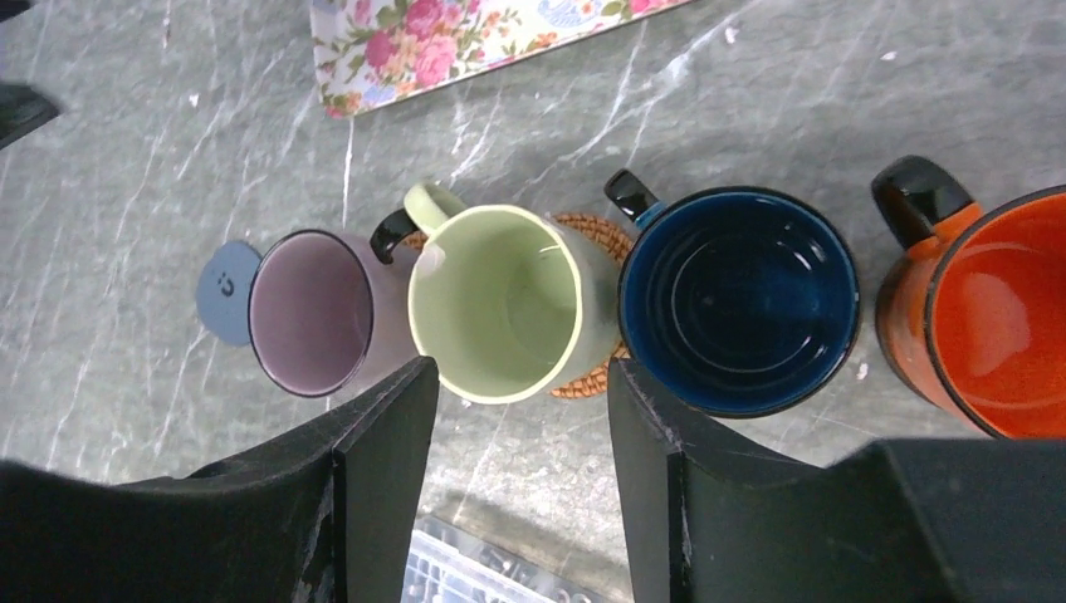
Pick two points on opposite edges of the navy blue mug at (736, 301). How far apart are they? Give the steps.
Real span ≈ 8.7 cm
Edges: (619, 286), (858, 318)
Span in the image = √((858 − 619)² + (318 − 286)²) = 241 px
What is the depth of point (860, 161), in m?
0.267
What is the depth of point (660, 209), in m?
0.224
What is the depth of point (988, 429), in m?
0.169
